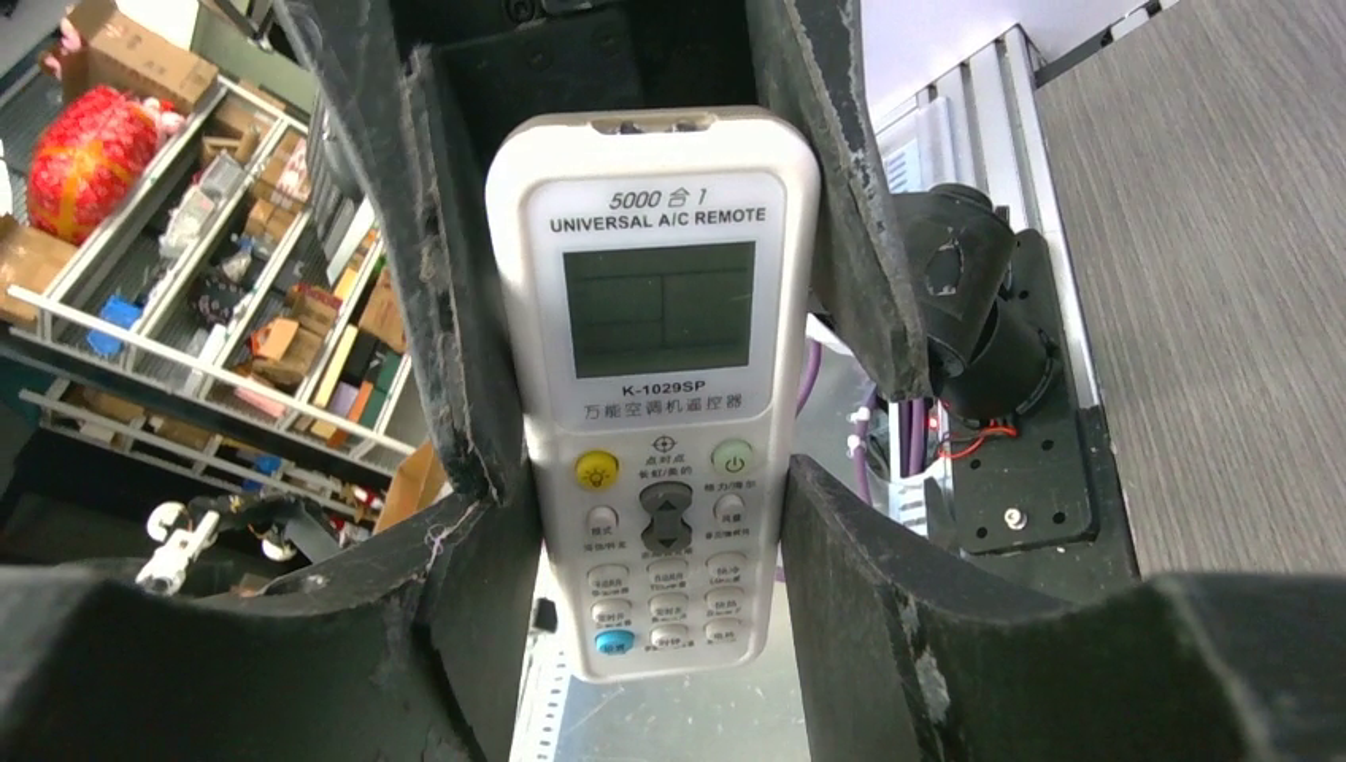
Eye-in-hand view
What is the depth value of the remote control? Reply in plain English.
From where the picture was taken, the remote control is about 0.098 m away.
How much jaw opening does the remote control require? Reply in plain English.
From the image, the width of the remote control is estimated at 0.048 m.
